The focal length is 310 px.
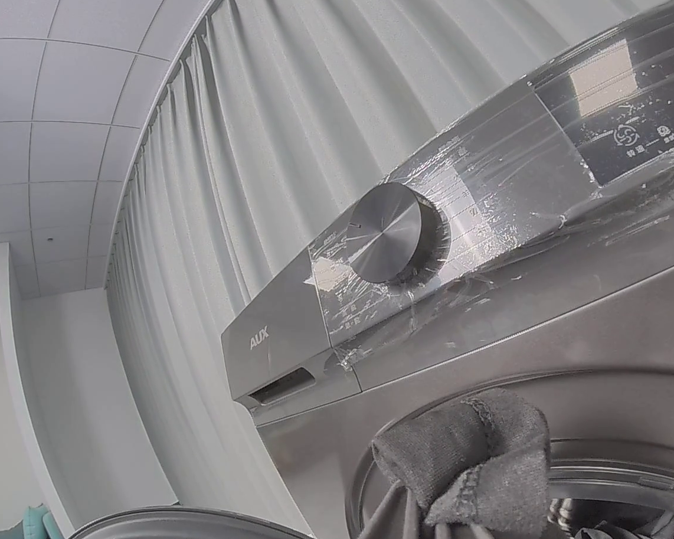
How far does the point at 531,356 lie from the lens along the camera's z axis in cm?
13.2

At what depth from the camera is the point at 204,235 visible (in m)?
1.480

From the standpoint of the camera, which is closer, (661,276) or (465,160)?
(661,276)

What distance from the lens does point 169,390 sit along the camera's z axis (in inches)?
87.11

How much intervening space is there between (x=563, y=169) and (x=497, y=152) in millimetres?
37

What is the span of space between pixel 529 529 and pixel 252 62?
1.640 m

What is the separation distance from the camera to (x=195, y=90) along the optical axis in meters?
1.660

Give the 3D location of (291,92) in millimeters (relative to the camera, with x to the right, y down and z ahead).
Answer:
(-188, -637, 1080)

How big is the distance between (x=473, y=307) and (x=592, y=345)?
66mm

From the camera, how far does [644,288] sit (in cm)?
9.3

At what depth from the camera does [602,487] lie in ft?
0.337

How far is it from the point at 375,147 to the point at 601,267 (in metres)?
0.803

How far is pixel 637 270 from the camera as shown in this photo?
9.5cm

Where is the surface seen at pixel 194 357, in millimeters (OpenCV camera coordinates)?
(-834, 471, 1702)

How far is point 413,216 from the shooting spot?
6.44 inches

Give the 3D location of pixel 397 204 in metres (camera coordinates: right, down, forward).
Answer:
(0.033, -0.037, 0.173)

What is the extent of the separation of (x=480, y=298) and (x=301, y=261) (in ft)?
0.511

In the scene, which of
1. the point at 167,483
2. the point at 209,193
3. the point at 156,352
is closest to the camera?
the point at 209,193

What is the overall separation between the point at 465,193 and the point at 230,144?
1421 millimetres

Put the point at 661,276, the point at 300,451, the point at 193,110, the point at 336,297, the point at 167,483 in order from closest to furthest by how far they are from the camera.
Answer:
the point at 661,276
the point at 336,297
the point at 300,451
the point at 193,110
the point at 167,483

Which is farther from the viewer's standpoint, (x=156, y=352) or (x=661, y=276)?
(x=156, y=352)

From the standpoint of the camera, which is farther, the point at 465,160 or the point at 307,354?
the point at 307,354

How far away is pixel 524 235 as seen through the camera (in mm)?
127
